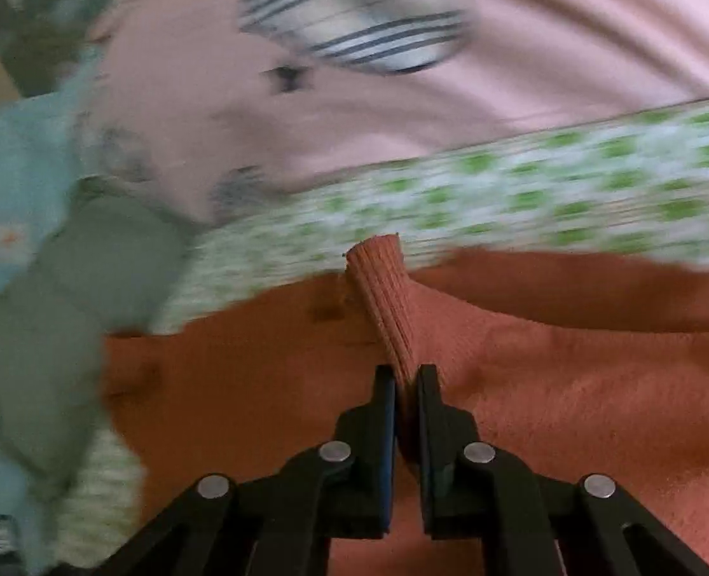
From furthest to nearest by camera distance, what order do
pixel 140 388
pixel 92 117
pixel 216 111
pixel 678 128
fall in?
pixel 92 117
pixel 140 388
pixel 216 111
pixel 678 128

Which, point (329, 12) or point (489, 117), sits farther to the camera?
point (489, 117)

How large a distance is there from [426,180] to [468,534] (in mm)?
335

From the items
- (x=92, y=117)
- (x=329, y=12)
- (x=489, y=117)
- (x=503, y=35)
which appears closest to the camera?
(x=503, y=35)

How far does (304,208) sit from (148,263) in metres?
0.327

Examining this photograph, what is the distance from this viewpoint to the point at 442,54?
0.943 ft

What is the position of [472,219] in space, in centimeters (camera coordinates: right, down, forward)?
(9.8, -5.7, 31.2)

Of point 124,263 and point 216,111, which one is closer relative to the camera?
point 216,111

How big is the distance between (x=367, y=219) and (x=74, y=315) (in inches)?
20.03

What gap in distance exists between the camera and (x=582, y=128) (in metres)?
0.269

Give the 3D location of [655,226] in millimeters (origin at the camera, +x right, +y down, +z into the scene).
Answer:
(189, -38, 192)

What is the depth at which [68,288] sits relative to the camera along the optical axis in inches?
20.96

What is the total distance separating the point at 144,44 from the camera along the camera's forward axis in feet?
1.276

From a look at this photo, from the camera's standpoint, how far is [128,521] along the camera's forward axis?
12.95 inches

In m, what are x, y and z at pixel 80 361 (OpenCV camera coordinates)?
(-0.447, 0.119, 0.512)

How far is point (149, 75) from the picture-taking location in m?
0.412

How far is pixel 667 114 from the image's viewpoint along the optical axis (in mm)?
215

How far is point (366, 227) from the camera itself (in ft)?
1.256

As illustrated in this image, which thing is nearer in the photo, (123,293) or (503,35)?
(503,35)

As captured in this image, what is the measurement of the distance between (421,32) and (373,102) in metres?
0.086

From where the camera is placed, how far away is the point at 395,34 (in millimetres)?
285

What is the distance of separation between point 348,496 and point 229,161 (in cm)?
47.8

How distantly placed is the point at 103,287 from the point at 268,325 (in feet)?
1.334
